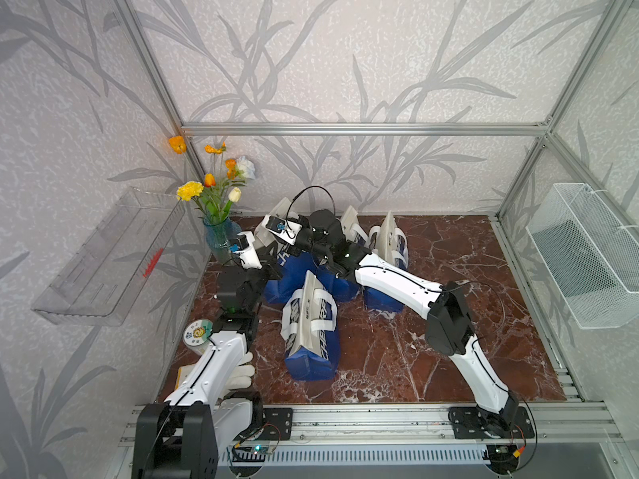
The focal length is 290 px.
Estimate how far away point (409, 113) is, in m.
0.951
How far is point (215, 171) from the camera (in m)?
1.094
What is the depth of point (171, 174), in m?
0.947
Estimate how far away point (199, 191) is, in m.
0.858
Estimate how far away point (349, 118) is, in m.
0.957
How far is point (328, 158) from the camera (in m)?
1.076
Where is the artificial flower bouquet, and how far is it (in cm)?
(213, 198), 95.0 cm
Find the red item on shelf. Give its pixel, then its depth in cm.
(157, 256), 70.1 cm
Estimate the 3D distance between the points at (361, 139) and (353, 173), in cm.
14.3
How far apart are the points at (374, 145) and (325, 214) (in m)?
0.492
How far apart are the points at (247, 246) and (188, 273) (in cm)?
49.9
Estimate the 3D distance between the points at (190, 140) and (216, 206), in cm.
24.1
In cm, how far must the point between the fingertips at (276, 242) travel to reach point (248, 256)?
11.6
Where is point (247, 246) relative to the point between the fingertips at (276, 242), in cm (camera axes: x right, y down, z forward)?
-4.3, 0.6, -11.0
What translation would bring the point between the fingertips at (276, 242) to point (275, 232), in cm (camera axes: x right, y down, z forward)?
2.7, -2.5, -12.6
